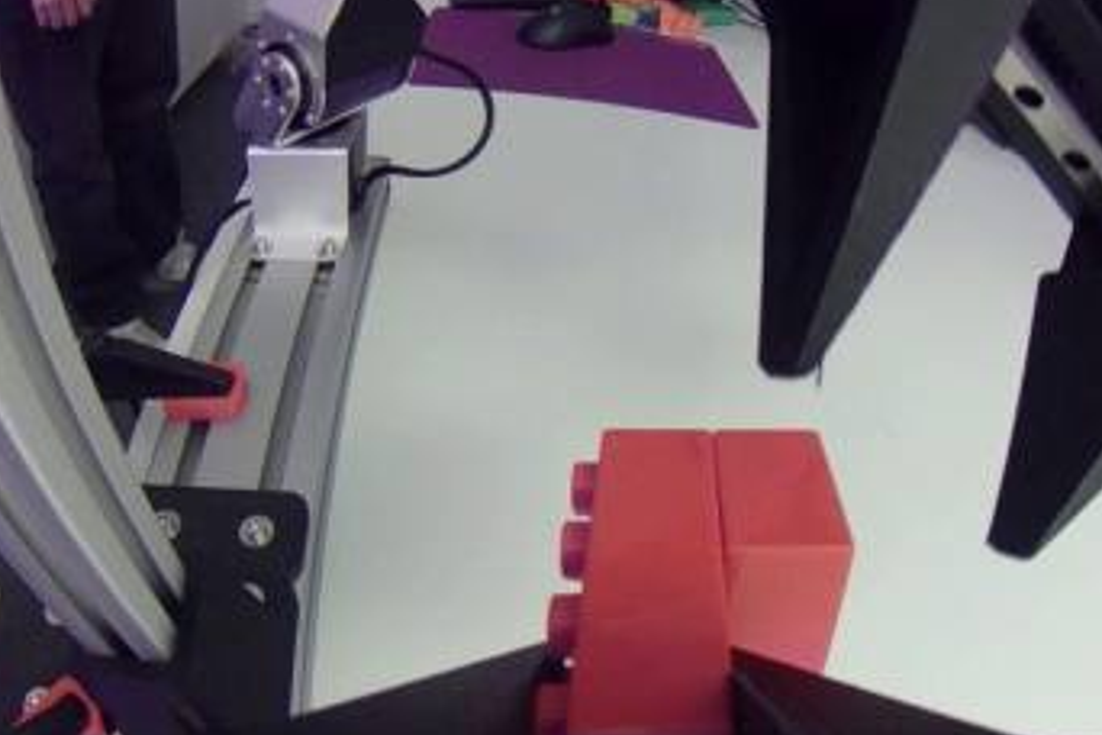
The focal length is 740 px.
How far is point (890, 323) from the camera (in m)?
0.510
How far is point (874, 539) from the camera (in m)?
0.380
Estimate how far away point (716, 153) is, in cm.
61.7
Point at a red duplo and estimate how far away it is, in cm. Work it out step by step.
Position in the image: (736, 568)
Opposite edges: (725, 555), (850, 544)
Size in pixels = √((850 − 725)² + (555 − 544)²) = 125 px
Actual size ≈ 2.2 cm
Depth = focal length × actual size / size in pixels = 740 × 2.2 / 125 = 13.0 cm
